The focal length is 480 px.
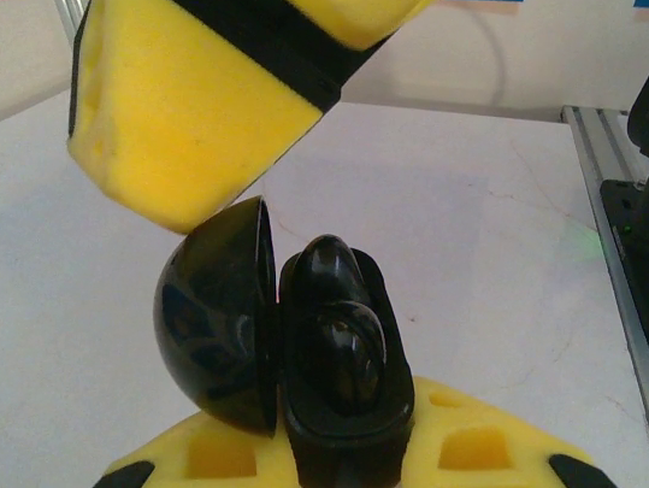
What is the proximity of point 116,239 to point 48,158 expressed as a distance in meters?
0.200

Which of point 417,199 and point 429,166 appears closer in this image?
point 417,199

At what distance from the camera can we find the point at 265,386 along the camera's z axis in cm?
6.6

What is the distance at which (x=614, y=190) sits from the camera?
43.1 centimetres

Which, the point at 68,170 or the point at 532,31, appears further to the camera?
the point at 532,31

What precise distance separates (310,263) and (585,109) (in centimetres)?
64.3

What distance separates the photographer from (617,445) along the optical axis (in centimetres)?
24.7

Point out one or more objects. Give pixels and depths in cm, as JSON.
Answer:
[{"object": "charging case", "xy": [319, 365], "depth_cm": 6.9}, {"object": "near-edge rail", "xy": [614, 245], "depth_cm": 37.9}]

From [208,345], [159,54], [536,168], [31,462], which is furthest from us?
[536,168]

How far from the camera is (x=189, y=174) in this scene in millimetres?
84

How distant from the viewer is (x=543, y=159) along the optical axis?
495 millimetres

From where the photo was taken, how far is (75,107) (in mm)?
99

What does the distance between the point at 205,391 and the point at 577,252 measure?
1.250 ft

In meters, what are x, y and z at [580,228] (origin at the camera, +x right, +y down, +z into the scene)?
(0.222, -0.013, 0.399)

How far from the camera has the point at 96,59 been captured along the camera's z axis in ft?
0.309

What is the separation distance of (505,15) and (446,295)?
421 mm

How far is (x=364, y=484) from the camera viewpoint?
7.2 cm

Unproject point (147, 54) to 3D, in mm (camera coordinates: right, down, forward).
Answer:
(-32, -34, 84)
